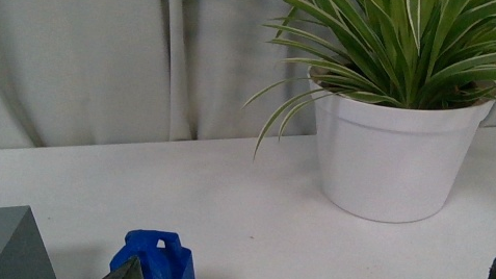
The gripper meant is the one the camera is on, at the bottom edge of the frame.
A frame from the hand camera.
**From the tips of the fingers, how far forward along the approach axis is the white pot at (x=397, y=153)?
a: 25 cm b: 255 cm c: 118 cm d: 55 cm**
a

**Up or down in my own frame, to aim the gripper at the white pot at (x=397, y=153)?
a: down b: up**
a

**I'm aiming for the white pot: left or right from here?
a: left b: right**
b

